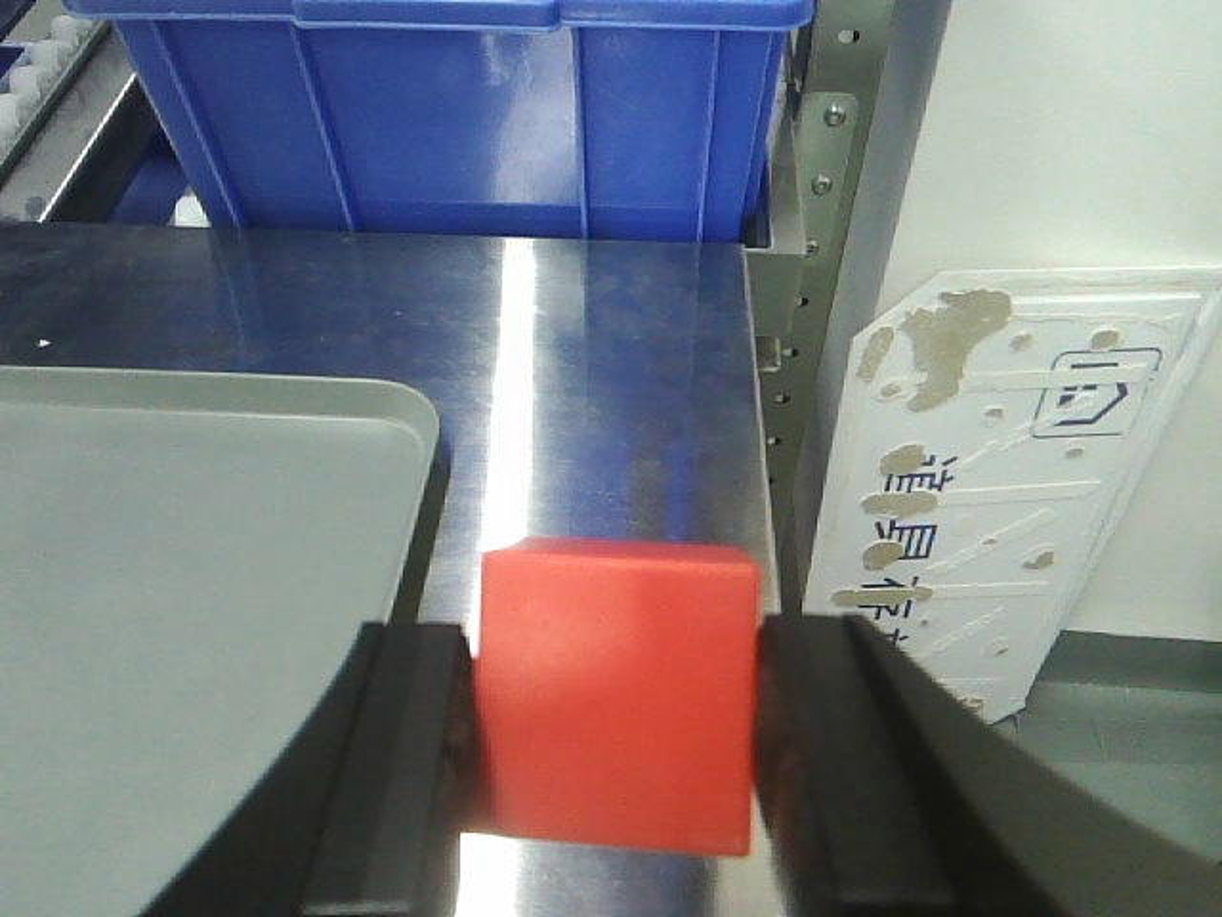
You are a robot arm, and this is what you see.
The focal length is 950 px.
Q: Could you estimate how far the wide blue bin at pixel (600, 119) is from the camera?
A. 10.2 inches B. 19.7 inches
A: B. 19.7 inches
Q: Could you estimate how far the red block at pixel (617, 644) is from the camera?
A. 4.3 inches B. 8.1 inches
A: A. 4.3 inches
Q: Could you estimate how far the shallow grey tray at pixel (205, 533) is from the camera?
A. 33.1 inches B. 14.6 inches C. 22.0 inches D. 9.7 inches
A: B. 14.6 inches
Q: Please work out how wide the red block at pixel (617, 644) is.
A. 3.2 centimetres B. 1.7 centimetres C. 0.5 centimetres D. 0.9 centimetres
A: A. 3.2 centimetres
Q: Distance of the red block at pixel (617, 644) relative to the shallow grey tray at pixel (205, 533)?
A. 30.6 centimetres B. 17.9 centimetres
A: A. 30.6 centimetres
